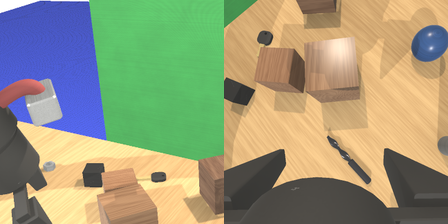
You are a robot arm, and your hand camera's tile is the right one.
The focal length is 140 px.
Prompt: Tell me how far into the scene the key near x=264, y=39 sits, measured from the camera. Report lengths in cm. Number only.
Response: 22.2

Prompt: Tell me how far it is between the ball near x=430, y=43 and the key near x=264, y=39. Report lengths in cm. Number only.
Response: 22.2

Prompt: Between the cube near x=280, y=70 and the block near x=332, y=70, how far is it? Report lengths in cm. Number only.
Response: 6.2

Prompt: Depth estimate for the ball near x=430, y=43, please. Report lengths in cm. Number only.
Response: 14.4

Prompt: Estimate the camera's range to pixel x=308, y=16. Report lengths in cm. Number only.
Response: 21.9

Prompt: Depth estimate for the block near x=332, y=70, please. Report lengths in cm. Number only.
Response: 14.2

